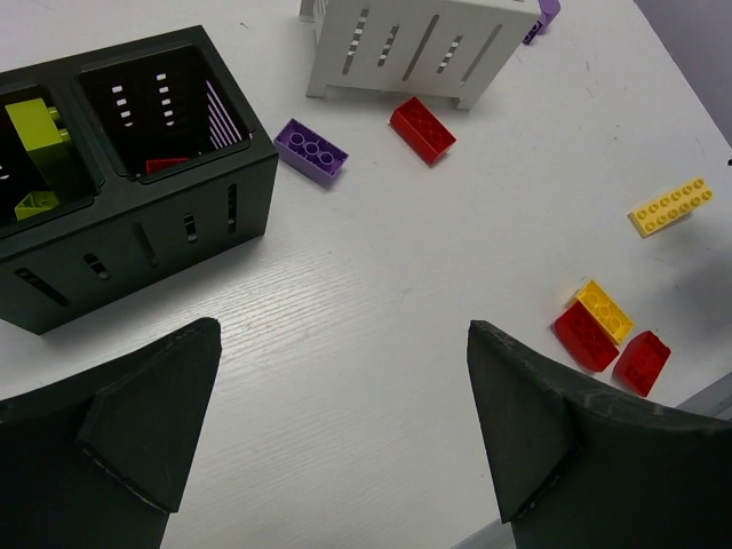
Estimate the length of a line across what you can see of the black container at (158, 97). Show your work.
Physical size: about 16.2 cm
Edge pixels: (95, 52), (150, 283)
Size in pixels = sqrt((150 - 95)^2 + (283 - 52)^2) = 237 px
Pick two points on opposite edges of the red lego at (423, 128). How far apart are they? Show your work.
Physical size: about 4.0 cm
Edge pixels: (408, 144), (435, 117)
Size in pixels = sqrt((435 - 408)^2 + (144 - 117)^2) = 38 px
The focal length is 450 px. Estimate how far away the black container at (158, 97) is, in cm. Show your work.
Depth = focal length * physical size / size in pixels = 450 * 16.2 / 237 = 30.8 cm
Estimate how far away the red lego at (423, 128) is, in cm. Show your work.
Depth = focal length * physical size / size in pixels = 450 * 4.0 / 38 = 47.4 cm
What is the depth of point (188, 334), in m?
0.126
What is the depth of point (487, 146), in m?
0.499
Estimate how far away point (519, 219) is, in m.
0.479
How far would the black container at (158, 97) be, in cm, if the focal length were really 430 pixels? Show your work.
Depth = focal length * physical size / size in pixels = 430 * 16.2 / 237 = 29.4 cm
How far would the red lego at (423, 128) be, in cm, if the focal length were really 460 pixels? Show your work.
Depth = focal length * physical size / size in pixels = 460 * 4.0 / 38 = 48.4 cm
